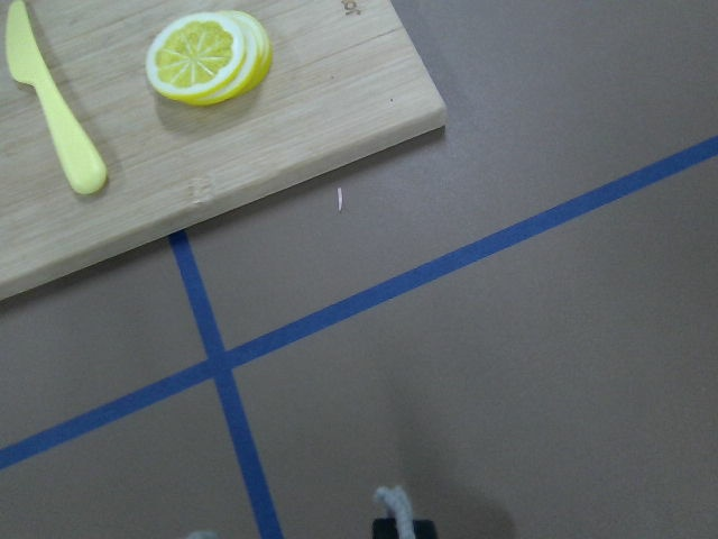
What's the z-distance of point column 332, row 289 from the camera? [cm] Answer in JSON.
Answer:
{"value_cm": 27.5}
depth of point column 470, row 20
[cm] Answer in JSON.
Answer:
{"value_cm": 32.2}
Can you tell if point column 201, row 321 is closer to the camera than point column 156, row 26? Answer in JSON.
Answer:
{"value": true}
